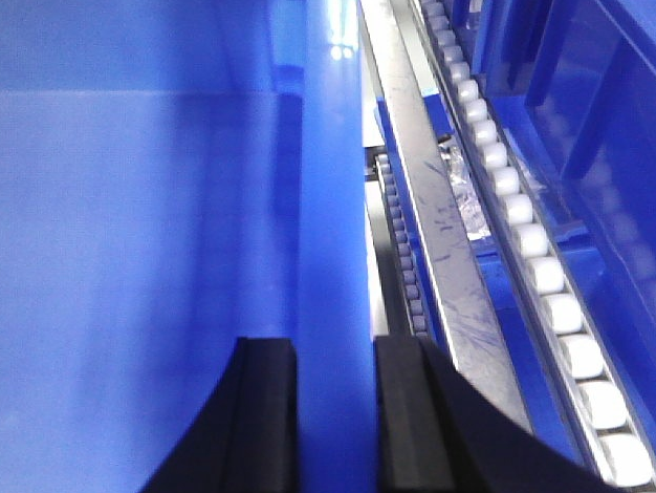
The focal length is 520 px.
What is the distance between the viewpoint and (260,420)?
8.4 centimetres

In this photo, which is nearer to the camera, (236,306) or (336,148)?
(336,148)

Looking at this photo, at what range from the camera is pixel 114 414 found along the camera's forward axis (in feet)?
0.839

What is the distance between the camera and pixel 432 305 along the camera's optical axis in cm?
37.5

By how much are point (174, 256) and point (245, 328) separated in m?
0.056

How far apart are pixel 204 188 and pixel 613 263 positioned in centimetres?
29.0

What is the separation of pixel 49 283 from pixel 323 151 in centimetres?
21.1

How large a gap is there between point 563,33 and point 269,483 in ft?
1.429

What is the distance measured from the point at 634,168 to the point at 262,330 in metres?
0.263

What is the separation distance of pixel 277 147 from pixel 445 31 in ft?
1.300

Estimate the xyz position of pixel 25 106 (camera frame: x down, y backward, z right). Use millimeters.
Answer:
(-88, -324, -189)

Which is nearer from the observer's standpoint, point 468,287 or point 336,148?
point 336,148

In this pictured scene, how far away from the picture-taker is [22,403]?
0.262 metres

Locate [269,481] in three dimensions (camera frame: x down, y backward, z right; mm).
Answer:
(32, -72, -8)

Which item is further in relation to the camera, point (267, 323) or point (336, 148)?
point (267, 323)

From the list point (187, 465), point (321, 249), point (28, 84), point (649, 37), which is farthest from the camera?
point (28, 84)

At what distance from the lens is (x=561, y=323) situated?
38.2 cm

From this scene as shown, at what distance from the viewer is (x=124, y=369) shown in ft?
0.848

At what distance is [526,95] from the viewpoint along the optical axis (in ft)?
1.621

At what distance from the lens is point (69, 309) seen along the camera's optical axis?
0.908 feet

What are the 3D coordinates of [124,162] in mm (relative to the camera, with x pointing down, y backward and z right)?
(-50, -303, -119)

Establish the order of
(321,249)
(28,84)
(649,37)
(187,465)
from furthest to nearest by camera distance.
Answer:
(28,84), (649,37), (321,249), (187,465)

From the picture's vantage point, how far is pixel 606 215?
0.382 m
